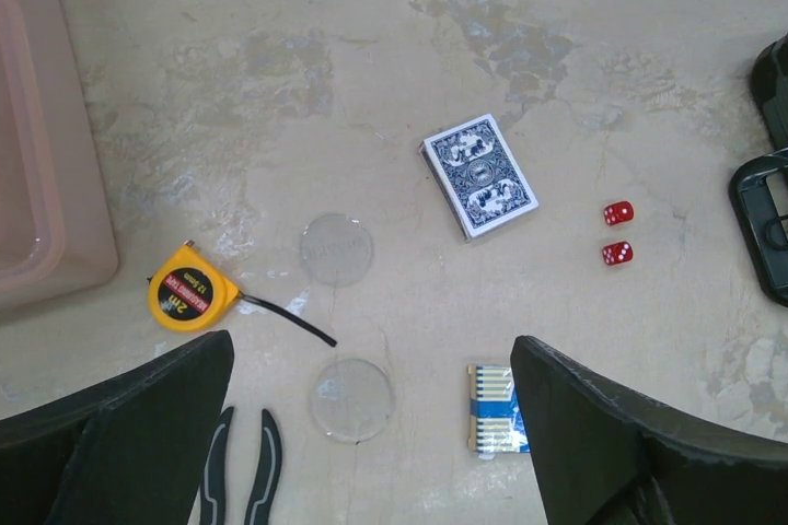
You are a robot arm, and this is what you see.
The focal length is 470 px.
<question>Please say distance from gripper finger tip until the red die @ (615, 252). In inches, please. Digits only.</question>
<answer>12.4</answer>
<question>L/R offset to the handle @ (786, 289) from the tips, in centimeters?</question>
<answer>34.8 to the right</answer>
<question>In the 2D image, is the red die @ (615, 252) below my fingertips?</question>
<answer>no</answer>
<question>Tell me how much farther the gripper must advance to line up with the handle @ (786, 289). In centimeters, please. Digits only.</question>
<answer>17.4</answer>
